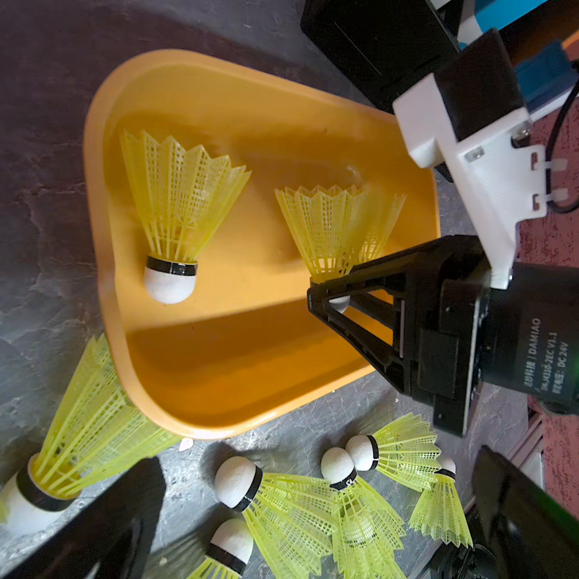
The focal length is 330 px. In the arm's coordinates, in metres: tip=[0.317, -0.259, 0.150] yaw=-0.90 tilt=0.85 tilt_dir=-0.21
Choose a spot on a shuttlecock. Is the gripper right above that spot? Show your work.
Shuttlecock: at (186, 187)
Where the gripper would land: (203, 402)
Error right in the picture ≈ -0.009 m
Error up in the picture ≈ 0.098 m
Picture right, in the arm's axes = (cos(yaw), sin(yaw)) = (cos(-0.90), sin(-0.90)) = (0.622, -0.783)
Picture up, in the arm's axes = (-sin(yaw), cos(yaw)) = (0.783, 0.622)
Move = error right * picture right + error up * picture up = -0.009 * (0.622, -0.783) + 0.098 * (0.783, 0.622) = (0.071, 0.068) m
Goal = tip + move = (0.317, -0.259) + (0.071, 0.068) = (0.388, -0.191) m
Distance to move = sqrt(0.071^2 + 0.068^2) = 0.098 m
Lined up (within 0.02 m)? 0.098 >= 0.02, so no
